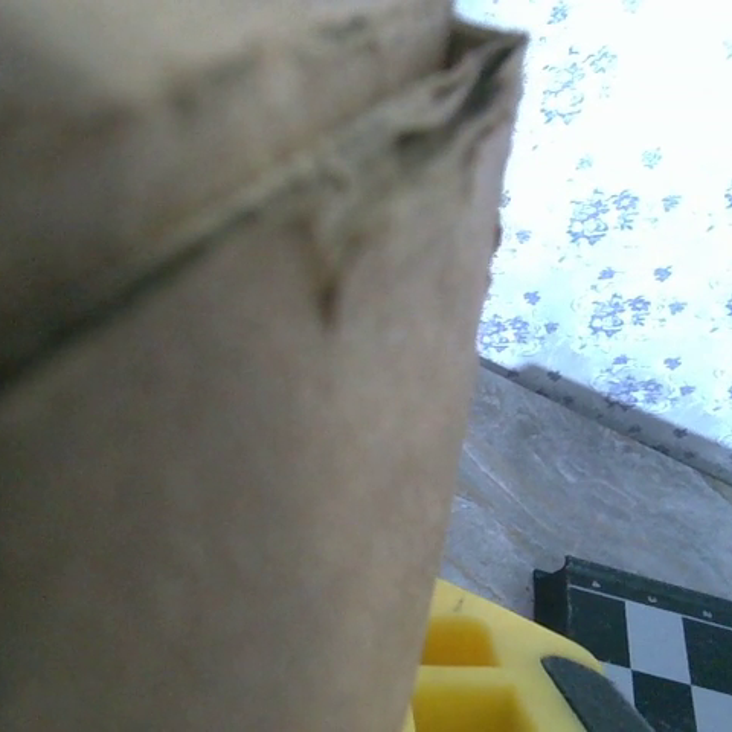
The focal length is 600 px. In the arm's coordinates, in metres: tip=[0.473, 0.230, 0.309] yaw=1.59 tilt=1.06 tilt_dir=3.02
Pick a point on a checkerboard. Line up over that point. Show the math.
Checkerboard: at (703, 662)
Spot straight below the gripper: (208, 724)
Offset right in the picture ≈ 0.297 m
Offset up in the picture ≈ 0.029 m
Picture right, in the arm's axes = (cos(yaw), sin(yaw)) = (cos(1.59), sin(1.59)) = (-0.019, 1.000)
Picture up, in the arm's axes = (-sin(yaw), cos(yaw)) = (-1.000, -0.019)
Move = offset right × picture right + offset up × picture up = 0.297 × (-0.019, 1.000) + 0.029 × (-1.000, -0.019) = (-0.035, 0.296) m
Target = tip + move = (0.473, 0.230) + (-0.035, 0.296) = (0.438, 0.526) m
Distance to move = √((-0.035)² + 0.296²) = 0.298 m
Lined up to begin with (within 0.02 m)? 0.298 ≥ 0.02, so no
